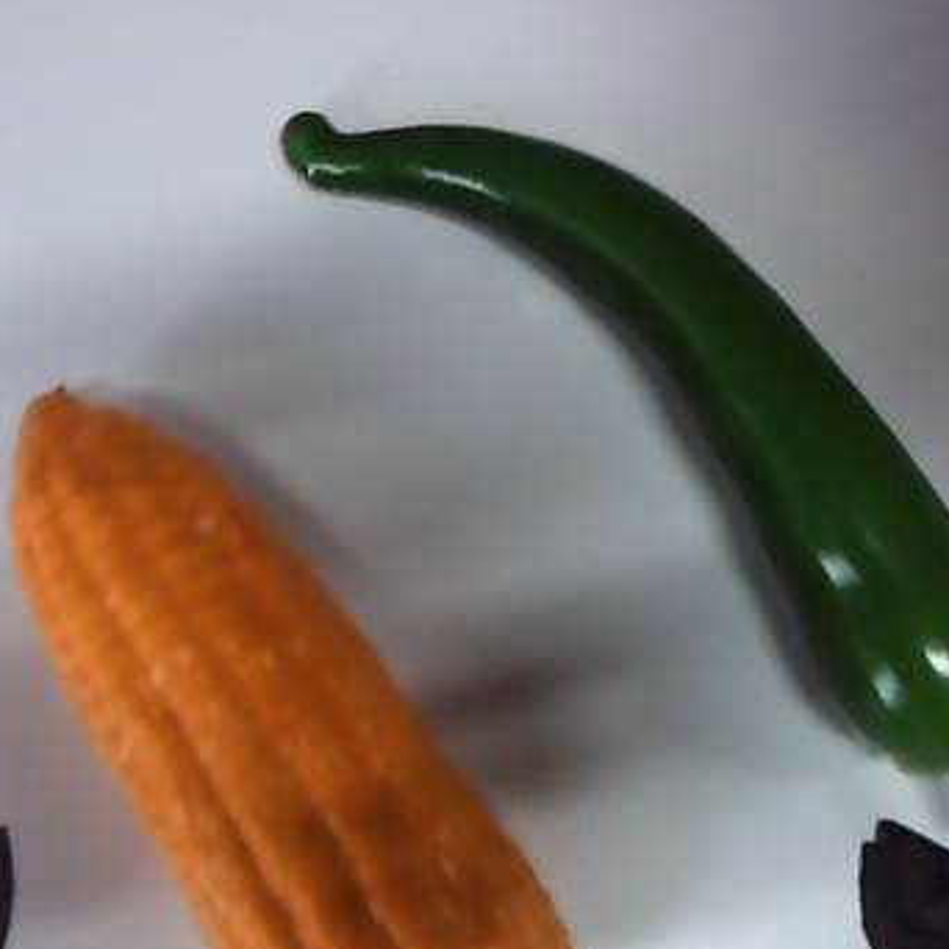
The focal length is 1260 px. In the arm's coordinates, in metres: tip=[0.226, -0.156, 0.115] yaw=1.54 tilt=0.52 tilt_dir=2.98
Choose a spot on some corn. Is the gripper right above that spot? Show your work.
Corn: at (387, 939)
Where the gripper would land: (424, 858)
Offset right in the image ≈ -0.005 m
Offset up in the image ≈ -0.010 m
Image right, in the arm's axes = (cos(yaw), sin(yaw)) = (cos(1.54), sin(1.54)) = (0.031, 1.000)
Image up, in the arm's axes = (-sin(yaw), cos(yaw)) = (-1.000, 0.031)
Move = offset right * image right + offset up * image up = -0.005 * (0.031, 1.000) + (-0.010) * (-1.000, 0.031) = (0.010, -0.005) m
Target = tip + move = (0.226, -0.156) + (0.010, -0.005) = (0.236, -0.161) m
Distance to move = sqrt(0.010^2 + (-0.005)^2) = 0.011 m
Lined up (within 0.02 m)? 0.011 < 0.02, so yes
